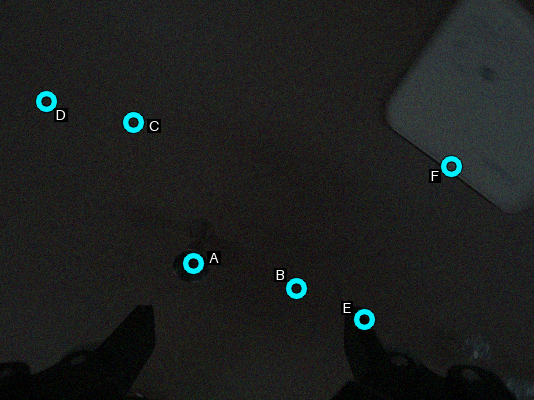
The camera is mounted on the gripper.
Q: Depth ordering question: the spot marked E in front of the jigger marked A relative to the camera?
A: yes
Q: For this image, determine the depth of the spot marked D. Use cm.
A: approx. 43.2 cm
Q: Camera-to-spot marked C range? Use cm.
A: approx. 45.0 cm
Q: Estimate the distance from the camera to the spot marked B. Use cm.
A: approx. 56.7 cm
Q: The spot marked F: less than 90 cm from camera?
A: yes
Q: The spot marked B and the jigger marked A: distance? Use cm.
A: approx. 21.9 cm
